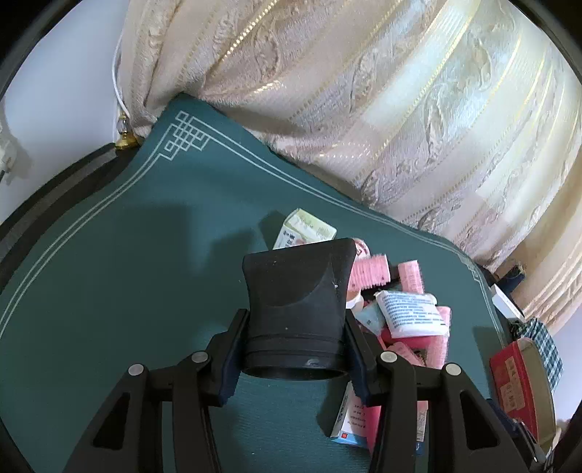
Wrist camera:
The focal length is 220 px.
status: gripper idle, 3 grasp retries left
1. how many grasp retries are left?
3 retries
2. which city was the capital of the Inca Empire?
Cusco, in present-day Peru, was the Inca capital.
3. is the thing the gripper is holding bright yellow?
No, the thing at the gripper is black, not yellow.
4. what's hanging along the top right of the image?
It's a cream, lacy-looking curtain with a patterned weave.
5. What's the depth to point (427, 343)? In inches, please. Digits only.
7.5
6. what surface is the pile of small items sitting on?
They're on a dark green mat with pale lines printed near its edge.
